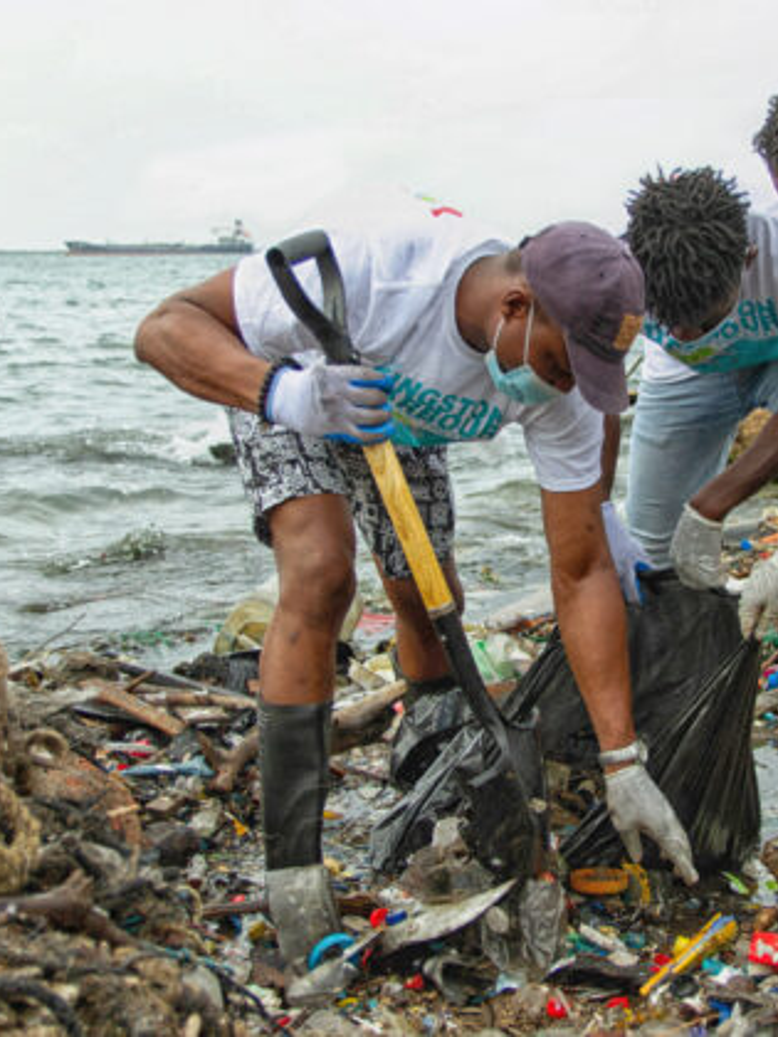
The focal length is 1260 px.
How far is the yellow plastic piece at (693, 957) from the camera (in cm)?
265.0
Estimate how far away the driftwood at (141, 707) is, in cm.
419.3
